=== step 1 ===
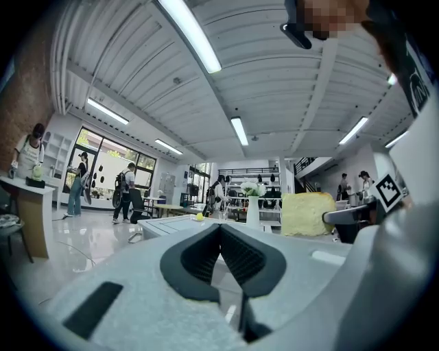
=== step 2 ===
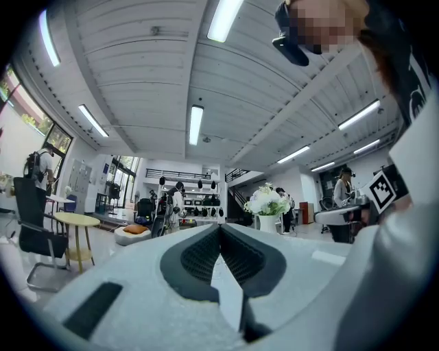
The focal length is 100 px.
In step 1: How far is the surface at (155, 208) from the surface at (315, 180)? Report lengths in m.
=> 8.21
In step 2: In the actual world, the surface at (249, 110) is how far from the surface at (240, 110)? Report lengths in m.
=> 0.19
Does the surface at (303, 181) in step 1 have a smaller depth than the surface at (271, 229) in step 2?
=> Nope.
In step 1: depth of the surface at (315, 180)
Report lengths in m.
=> 5.20
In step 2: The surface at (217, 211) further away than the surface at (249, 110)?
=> Yep.
